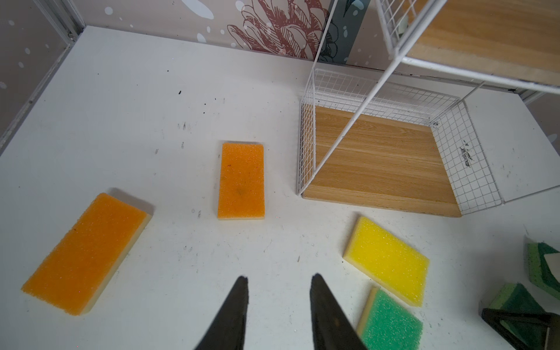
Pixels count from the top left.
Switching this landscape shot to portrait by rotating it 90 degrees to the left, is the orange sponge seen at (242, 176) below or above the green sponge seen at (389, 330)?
Below.

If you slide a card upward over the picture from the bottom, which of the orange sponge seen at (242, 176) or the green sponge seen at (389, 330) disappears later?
The orange sponge.

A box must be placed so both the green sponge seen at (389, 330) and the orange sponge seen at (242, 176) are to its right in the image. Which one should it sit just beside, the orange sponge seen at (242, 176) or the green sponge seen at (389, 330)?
The orange sponge.

